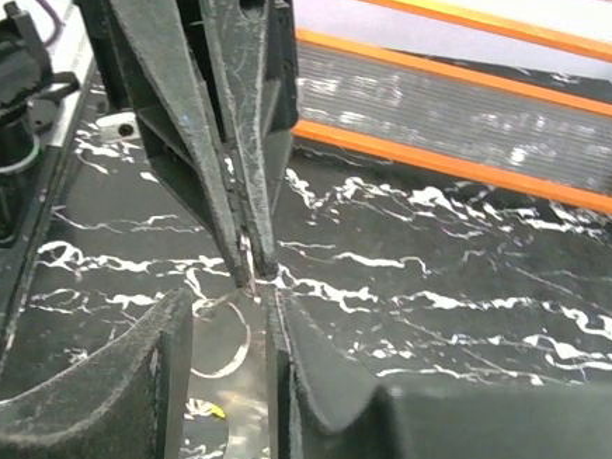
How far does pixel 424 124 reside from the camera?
27.17 inches

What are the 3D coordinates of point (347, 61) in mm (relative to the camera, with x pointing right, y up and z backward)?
(48, 202, -735)

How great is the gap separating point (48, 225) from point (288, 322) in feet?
1.470

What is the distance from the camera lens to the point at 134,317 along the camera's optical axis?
0.467m

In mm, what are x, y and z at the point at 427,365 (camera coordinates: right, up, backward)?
(95, -109, -494)

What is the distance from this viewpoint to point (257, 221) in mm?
172

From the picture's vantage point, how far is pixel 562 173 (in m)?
0.682

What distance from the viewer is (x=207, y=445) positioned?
0.416 meters

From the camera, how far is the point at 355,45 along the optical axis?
746 millimetres

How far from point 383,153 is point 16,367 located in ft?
1.281

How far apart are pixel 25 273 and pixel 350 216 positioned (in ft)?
0.958

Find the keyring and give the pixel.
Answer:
(235, 350)

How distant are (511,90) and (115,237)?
499 mm

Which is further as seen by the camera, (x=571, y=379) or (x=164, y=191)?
(x=164, y=191)

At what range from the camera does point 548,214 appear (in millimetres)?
640

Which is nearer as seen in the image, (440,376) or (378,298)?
(440,376)

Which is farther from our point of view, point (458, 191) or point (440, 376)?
point (458, 191)

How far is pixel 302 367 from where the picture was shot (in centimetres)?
9.3
